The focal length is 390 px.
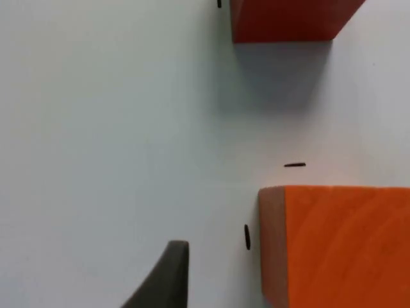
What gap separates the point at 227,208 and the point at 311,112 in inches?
2.39

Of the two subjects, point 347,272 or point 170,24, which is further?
point 170,24

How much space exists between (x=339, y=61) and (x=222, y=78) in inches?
2.26

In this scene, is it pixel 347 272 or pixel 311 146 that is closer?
pixel 347 272

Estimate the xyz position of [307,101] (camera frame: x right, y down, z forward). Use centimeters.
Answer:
(4.9, -3.0, 18.7)

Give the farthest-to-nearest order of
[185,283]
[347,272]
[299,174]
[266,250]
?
[299,174], [266,250], [347,272], [185,283]

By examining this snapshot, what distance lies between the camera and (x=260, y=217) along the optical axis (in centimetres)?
17.6

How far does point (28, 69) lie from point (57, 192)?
60 millimetres

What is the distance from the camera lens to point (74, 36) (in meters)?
0.187

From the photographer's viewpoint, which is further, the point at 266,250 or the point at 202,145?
the point at 202,145

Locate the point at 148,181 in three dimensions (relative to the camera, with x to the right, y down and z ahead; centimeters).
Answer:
(-2.6, 0.7, 18.0)

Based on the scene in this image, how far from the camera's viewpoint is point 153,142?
0.182 meters

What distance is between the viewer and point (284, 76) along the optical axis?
0.188 metres

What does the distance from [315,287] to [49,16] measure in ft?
0.548

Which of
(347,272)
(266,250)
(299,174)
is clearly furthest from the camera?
(299,174)

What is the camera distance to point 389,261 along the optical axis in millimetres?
128

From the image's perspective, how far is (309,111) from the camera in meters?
0.186

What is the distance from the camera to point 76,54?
18.6cm

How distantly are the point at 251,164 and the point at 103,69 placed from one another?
8.3 centimetres

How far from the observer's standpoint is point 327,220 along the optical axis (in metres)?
0.129

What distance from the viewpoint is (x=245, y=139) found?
0.184 m

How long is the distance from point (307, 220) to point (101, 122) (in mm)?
105

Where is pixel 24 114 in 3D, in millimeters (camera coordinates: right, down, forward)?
(-83, -24, 182)
